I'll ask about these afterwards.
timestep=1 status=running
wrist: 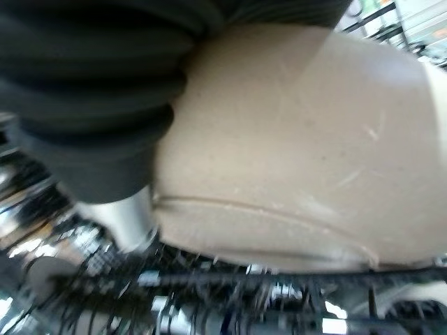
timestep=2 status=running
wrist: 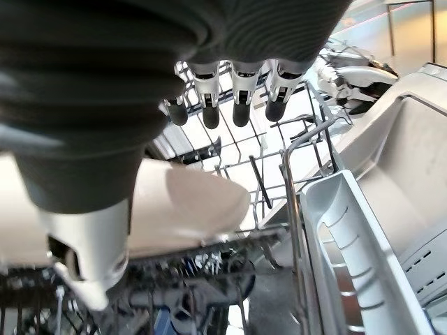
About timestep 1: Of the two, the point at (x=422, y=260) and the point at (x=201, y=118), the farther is the point at (x=422, y=260).
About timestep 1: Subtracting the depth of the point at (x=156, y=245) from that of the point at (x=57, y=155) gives -0.061 m.
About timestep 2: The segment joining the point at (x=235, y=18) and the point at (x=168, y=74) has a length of 0.024 m.
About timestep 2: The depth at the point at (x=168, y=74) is 0.060 m.
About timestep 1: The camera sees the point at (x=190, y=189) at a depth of 0.091 m.
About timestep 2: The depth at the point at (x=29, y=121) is 0.046 m.
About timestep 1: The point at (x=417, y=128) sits 0.070 m from the camera.
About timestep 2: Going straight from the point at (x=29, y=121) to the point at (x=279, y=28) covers 0.071 m.
